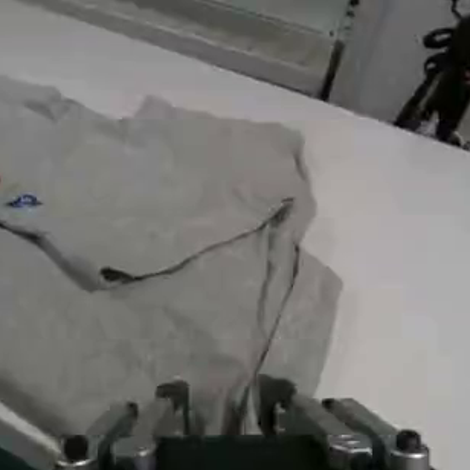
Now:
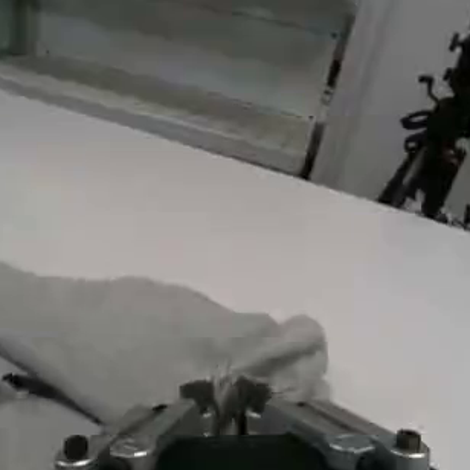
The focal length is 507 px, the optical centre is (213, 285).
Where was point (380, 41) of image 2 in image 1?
out of view
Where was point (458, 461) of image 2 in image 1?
[444, 341]
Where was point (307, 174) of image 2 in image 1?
[326, 93]
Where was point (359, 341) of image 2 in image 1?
[370, 248]
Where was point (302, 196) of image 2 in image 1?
[323, 118]
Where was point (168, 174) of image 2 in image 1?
[199, 96]
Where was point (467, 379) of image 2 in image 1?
[459, 281]
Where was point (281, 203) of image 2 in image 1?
[304, 125]
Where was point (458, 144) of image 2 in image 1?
out of view
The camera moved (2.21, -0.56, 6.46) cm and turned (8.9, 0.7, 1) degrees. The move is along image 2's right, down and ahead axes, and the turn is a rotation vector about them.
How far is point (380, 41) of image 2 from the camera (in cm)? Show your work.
Match in image 1: out of view, so can't triangulate
Estimated depth ≈ 132.0 cm
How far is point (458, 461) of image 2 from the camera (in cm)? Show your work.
Match in image 1: (444, 341)
Lens distortion: small
Corrected for the turn = (444, 341) rotated by (-8.9, -0.7, -1) degrees = (445, 418)
Disparity in y = 418 − 461 = -43 px
Pixels from centre = 418 − 285 = 133 px
Depth = (focal length × move down − pixels from centre × move ahead) / disparity = (507 × (-0.56) − 133 × 6.46) / (-43) = (-283.92 − 859.18) / (-43) = -1143.1 / (-43) = 26.6 cm
